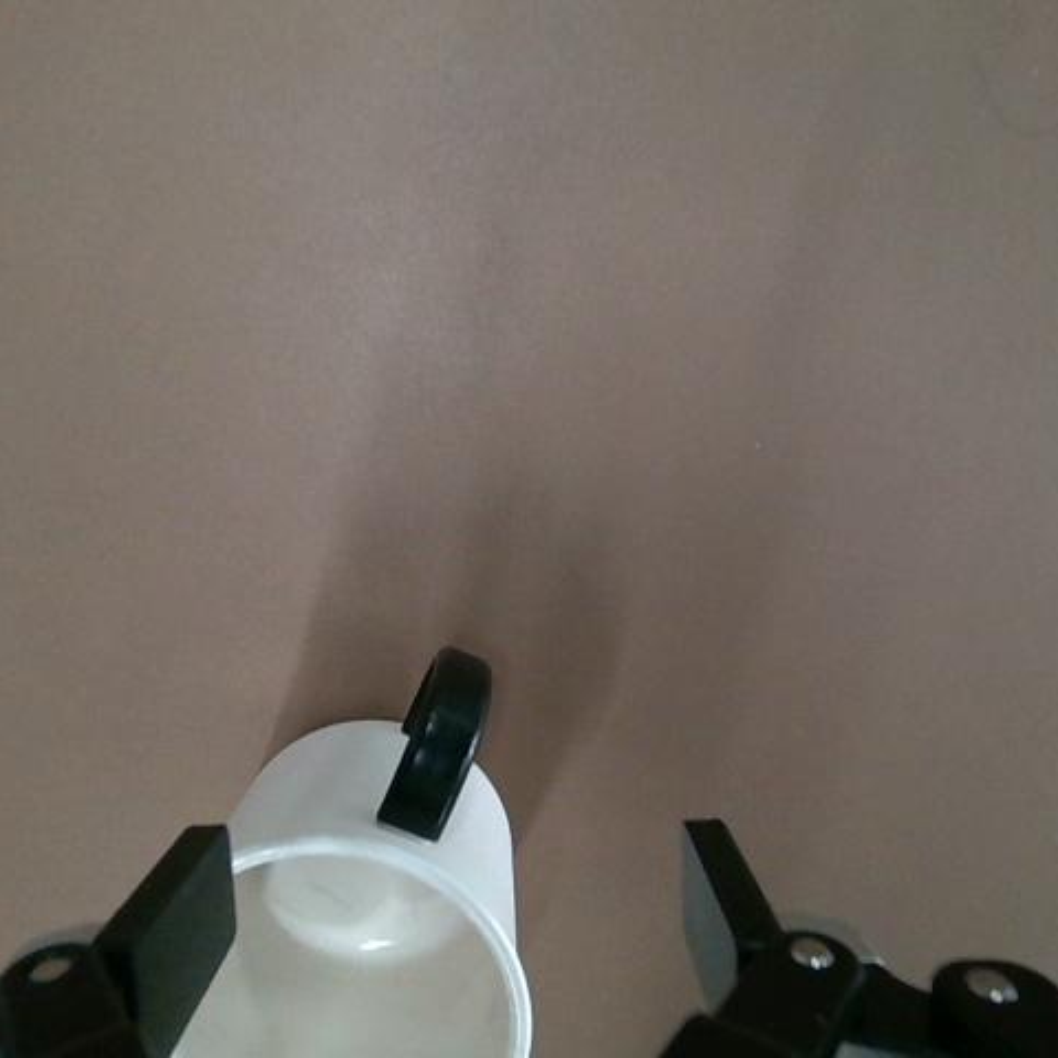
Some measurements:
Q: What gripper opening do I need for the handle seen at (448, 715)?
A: 1.8cm.
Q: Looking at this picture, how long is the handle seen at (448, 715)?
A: 4.8cm.
